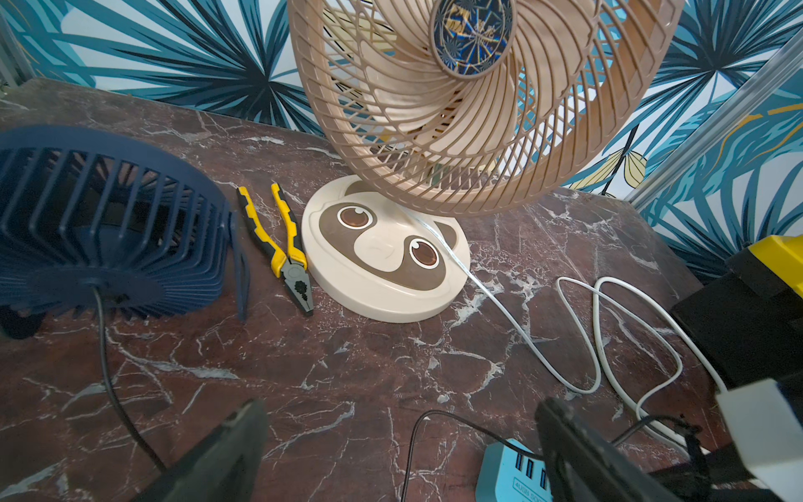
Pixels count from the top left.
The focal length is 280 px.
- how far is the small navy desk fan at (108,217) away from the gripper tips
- roughly 18.6 cm
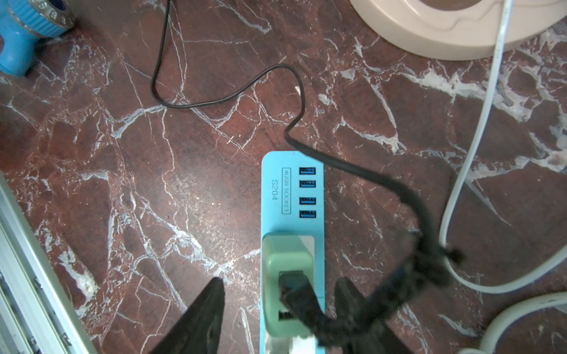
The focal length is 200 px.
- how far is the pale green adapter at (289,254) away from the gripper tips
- roughly 1.9 cm
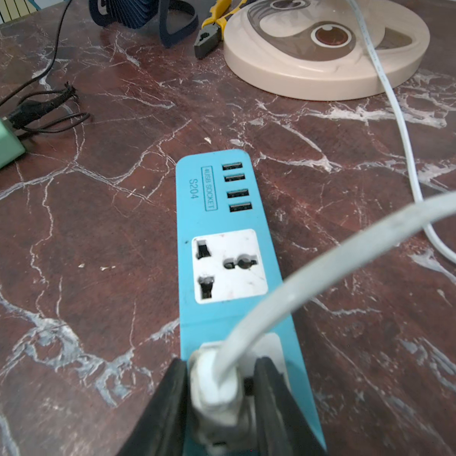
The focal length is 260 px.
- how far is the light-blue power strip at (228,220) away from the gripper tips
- roughly 6.9 cm
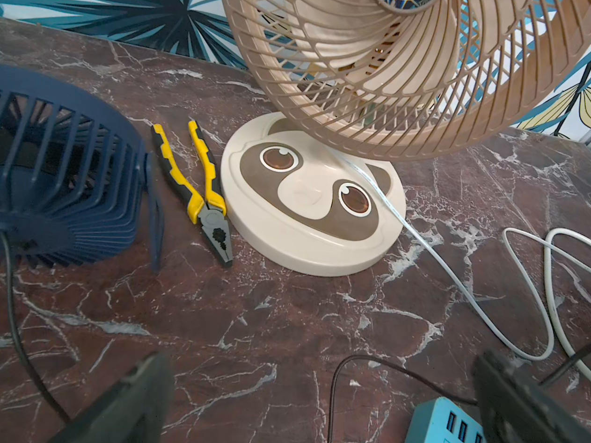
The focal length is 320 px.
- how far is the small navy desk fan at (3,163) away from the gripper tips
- roughly 18.8 cm
